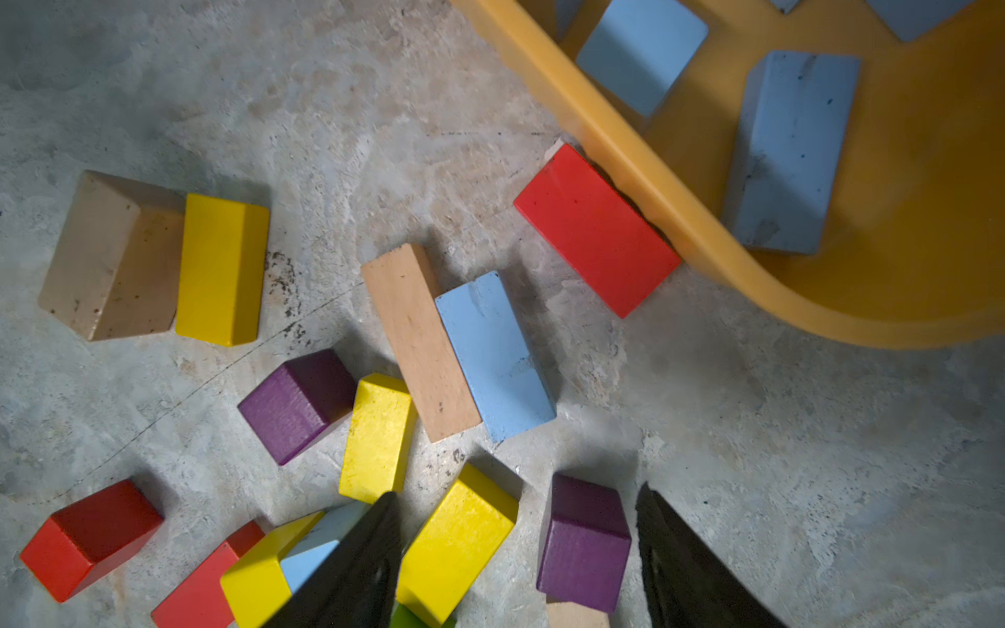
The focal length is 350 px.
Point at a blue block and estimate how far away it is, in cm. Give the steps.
Position in the image: (514, 404)
Opposite edges: (464, 284), (525, 430)
Span in the image = √((525 − 464)² + (430 − 284)²) = 158 px
True span ≈ 5.9 cm
Depth = focal length × true span / span in the image = 350 × 5.9 / 158 = 13.1 cm
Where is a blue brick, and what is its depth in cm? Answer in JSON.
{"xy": [647, 37], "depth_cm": 10.9}
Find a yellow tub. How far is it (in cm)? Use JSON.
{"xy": [902, 282], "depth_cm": 9.4}
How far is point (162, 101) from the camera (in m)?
0.17
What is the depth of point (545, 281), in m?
0.15
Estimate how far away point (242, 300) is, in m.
0.16
